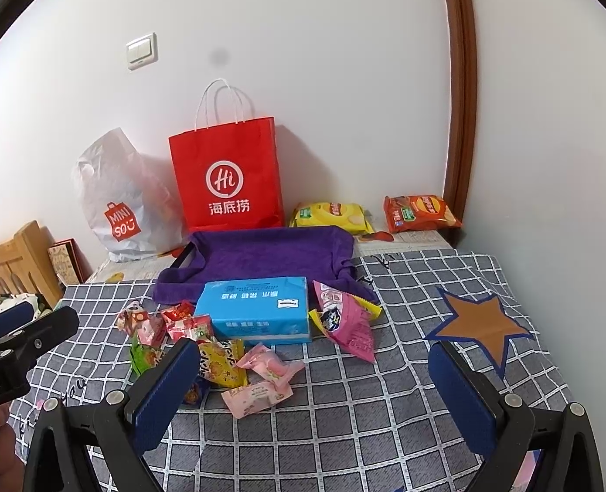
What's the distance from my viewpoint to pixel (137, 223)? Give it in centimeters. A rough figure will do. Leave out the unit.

54

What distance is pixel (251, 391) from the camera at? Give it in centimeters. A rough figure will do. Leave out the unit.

26

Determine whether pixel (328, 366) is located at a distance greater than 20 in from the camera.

nope

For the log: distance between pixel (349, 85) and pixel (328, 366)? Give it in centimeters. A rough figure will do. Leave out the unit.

59

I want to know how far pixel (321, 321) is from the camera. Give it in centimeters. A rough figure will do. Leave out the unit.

32

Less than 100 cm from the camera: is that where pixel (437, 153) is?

yep

